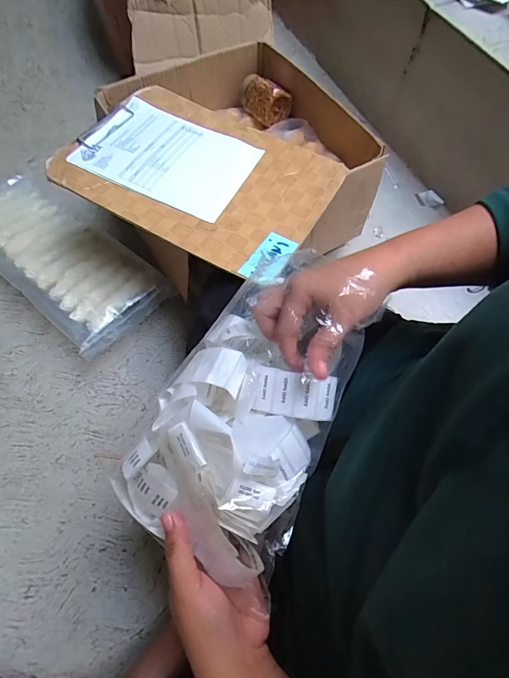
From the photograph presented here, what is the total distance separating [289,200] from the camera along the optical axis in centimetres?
48.0

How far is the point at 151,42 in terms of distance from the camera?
77.2cm

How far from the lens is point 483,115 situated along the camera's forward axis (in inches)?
25.53

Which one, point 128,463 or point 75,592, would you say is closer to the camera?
point 128,463

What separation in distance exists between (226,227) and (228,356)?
0.204 meters

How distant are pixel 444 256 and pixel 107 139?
17.79 inches

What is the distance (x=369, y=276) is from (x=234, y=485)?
18.2 cm

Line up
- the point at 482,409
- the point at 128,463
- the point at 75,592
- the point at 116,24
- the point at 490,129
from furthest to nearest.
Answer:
1. the point at 116,24
2. the point at 490,129
3. the point at 75,592
4. the point at 128,463
5. the point at 482,409

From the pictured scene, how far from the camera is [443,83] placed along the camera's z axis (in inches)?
26.37

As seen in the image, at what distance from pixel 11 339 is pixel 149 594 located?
16.76 inches

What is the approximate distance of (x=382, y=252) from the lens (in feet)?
0.993

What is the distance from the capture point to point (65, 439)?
21.11 inches

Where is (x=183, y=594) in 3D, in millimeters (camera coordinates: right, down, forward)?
(-49, 176, 262)

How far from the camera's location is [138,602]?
45.9 centimetres

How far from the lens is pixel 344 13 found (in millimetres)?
854

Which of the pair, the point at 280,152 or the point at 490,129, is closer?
the point at 280,152

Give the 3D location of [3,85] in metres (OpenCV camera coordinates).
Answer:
(-0.588, -0.595, 0.890)

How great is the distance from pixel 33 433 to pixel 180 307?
28.1 cm

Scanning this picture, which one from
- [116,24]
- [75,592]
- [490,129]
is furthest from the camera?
[116,24]

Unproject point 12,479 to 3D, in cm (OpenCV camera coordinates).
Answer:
(-32.6, 18.9, 51.1)

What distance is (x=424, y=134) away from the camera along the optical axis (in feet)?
2.479

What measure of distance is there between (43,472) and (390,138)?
35.14 inches

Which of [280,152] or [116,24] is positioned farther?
[116,24]
